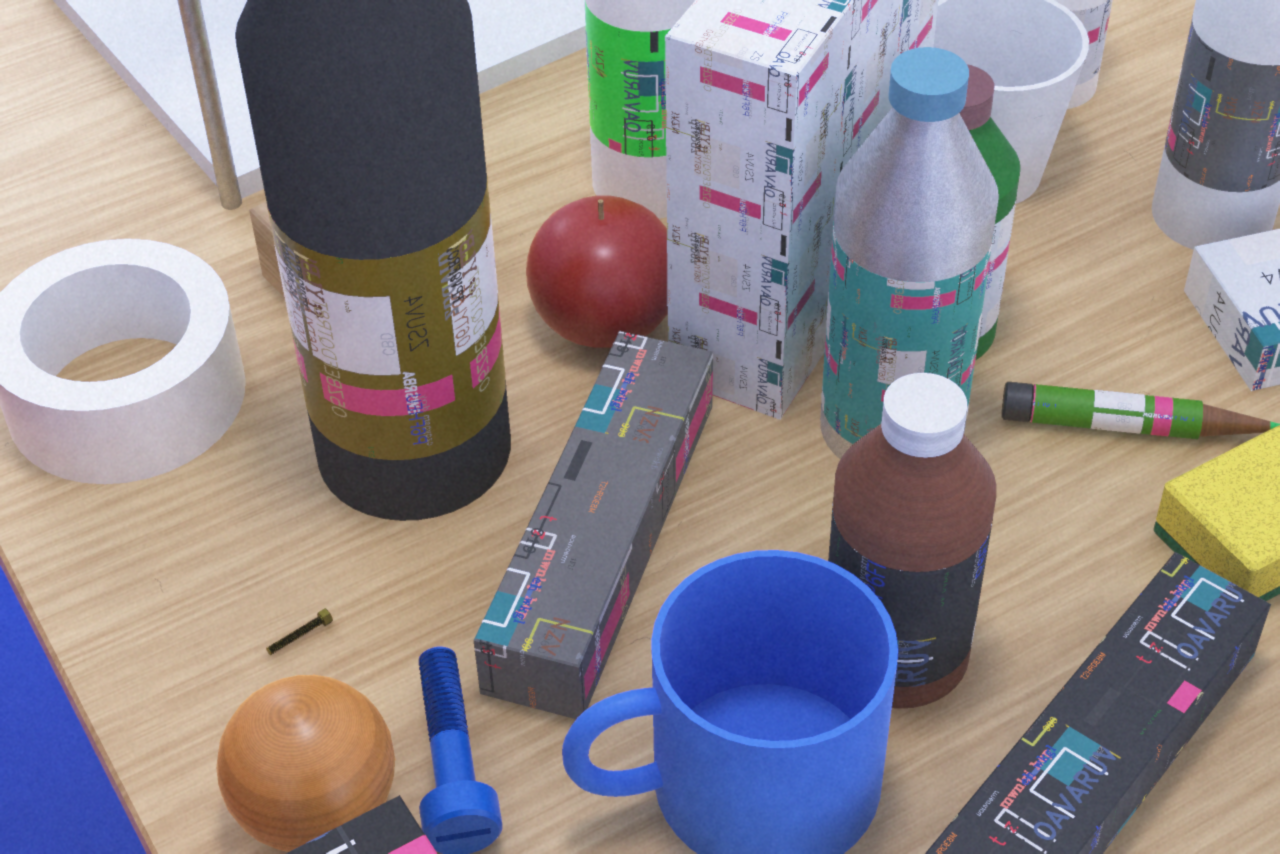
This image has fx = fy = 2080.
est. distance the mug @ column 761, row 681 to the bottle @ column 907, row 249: 184mm
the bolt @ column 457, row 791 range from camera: 780mm
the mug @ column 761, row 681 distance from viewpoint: 842mm
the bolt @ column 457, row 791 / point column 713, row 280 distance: 258mm
